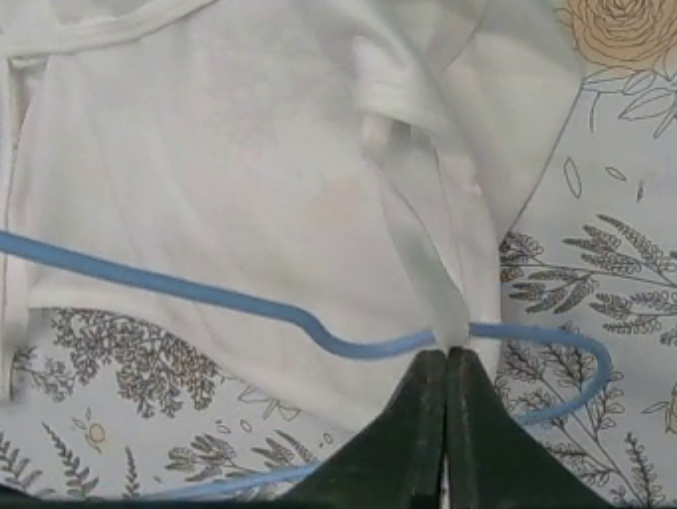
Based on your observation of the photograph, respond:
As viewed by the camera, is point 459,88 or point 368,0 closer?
point 368,0

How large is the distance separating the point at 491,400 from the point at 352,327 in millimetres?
168

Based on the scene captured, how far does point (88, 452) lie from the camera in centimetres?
33.8

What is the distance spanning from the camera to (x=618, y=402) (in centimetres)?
23.9

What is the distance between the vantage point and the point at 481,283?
239 millimetres

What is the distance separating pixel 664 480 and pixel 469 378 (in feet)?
0.489

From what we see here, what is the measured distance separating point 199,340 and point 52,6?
13.9 centimetres

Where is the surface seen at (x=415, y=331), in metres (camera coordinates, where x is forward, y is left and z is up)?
(0.267, -0.027, -0.026)

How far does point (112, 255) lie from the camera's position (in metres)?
0.324

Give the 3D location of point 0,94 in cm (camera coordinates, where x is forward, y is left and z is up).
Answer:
(32.8, 13.1, 6.3)

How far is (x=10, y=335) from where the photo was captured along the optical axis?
34.2 centimetres

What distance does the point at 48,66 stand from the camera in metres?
0.330

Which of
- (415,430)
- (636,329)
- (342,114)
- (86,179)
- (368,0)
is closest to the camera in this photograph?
(415,430)

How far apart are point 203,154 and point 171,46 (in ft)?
0.139

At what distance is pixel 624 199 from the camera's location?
0.234m

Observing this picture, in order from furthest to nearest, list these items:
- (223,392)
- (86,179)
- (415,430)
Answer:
1. (86,179)
2. (223,392)
3. (415,430)

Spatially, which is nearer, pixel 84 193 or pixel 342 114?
pixel 342 114

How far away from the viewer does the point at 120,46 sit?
315mm

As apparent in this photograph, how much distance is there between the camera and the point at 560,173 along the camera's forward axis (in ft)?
0.796

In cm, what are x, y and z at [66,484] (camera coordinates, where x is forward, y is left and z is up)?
(34.5, 11.3, -9.7)

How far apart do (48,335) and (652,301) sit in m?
0.244

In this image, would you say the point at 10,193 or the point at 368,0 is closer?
the point at 368,0

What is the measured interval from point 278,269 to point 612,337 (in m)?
0.121
